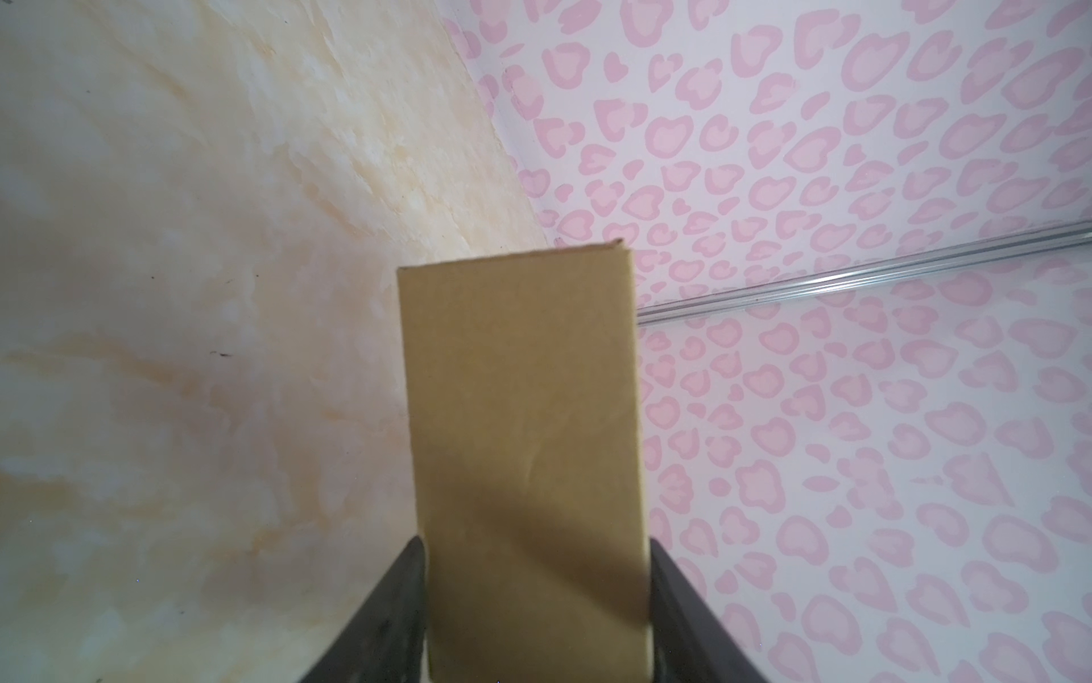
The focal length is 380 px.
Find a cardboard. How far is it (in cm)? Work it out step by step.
Location: (519, 414)
Endpoints: (414, 479), (641, 462)
Span in the image = sqrt((641 - 414)**2 + (479 - 462)**2) = 228 px
Physical span ~ 4.9 cm
Depth = focal length * physical span / span in the image = 380 * 4.9 / 228 = 8.2 cm
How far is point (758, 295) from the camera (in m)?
0.852
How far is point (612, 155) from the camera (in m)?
0.645
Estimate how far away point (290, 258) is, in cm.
23.8
